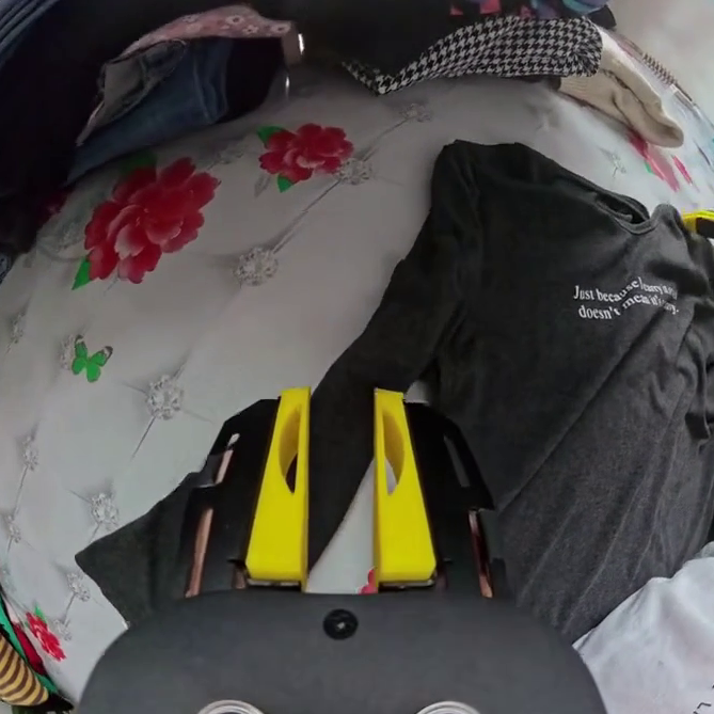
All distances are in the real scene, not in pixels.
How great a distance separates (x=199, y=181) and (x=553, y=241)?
0.368 metres

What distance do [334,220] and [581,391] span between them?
27.6 cm

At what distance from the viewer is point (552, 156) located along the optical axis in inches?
11.79

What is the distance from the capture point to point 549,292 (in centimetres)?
25.1

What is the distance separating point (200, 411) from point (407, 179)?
11.37 inches

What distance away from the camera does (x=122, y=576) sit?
0.610 ft

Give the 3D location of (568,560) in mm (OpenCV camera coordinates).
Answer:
(216, 197, 211)

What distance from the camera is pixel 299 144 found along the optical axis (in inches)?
10.86

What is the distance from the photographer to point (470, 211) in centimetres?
24.9

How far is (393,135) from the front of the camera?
0.933ft

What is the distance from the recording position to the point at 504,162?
0.269 m

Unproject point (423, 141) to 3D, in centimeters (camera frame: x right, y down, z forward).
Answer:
(7.4, -24.1, 28.5)

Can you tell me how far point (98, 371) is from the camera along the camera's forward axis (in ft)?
0.739

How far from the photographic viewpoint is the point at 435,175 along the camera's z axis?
0.845 feet

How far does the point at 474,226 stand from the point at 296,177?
0.175 m

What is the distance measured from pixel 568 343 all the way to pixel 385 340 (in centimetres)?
17.8

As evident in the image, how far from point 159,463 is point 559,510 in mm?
366

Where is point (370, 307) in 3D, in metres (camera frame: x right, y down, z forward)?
(0.011, -0.041, 0.247)
